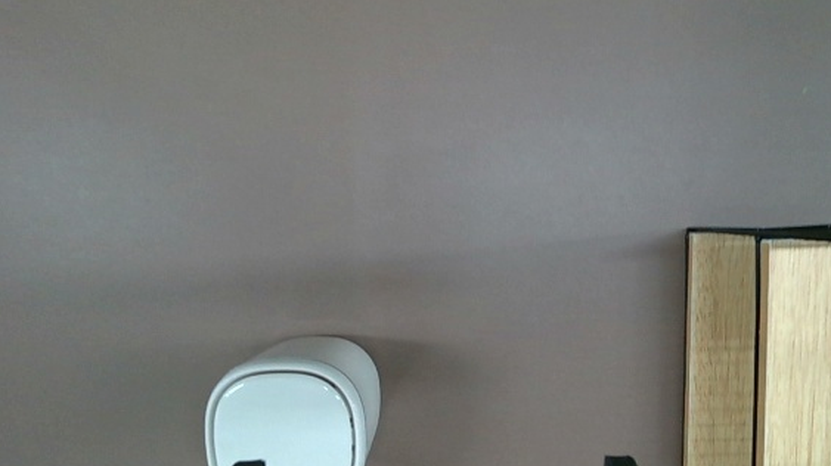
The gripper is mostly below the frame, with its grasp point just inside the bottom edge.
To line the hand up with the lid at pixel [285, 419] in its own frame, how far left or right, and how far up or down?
left: 14.8 cm / down: 11.6 cm
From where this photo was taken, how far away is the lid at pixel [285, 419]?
46.1 cm
